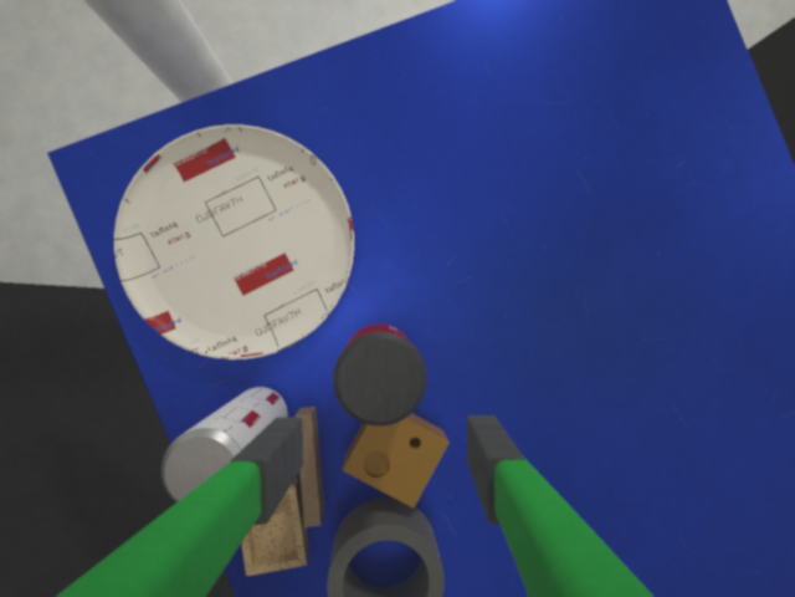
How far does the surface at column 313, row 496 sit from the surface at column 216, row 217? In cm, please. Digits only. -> 28
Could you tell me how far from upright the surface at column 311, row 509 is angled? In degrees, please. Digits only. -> 90
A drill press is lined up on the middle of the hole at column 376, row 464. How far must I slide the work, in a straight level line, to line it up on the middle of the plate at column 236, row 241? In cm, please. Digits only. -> 24
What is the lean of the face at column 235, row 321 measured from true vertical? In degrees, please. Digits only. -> 90
